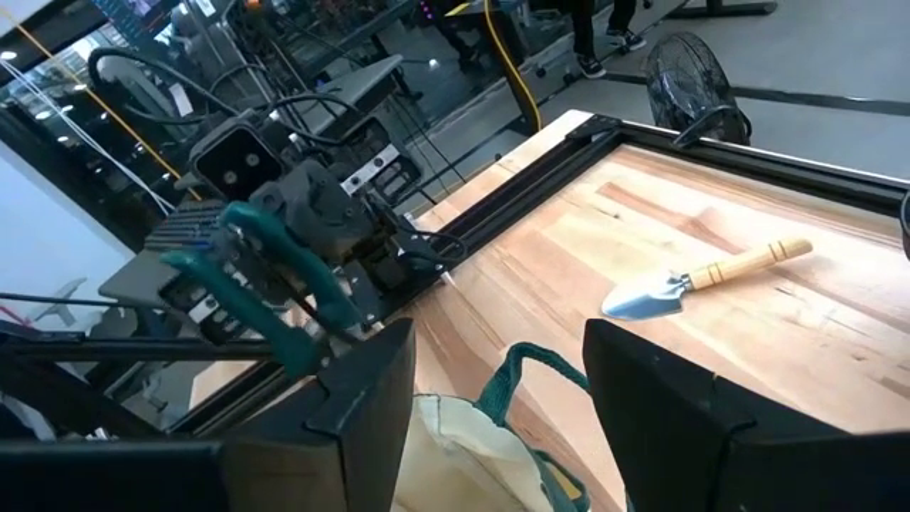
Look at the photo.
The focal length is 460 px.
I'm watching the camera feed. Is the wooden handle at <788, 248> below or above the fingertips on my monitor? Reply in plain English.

The wooden handle at <788, 248> appears above the fingertips in the shot.

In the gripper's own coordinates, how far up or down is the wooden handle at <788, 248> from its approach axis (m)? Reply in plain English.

In the gripper frame, the vertical correction needed to align with the wooden handle at <788, 248> is 0.071 meters down.

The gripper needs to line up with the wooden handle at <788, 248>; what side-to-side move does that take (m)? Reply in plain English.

Centering the tool tip on the wooden handle at <788, 248> calls for a sideways translation of 0.257 meters right.

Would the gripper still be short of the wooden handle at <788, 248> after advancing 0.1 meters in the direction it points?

Yes.

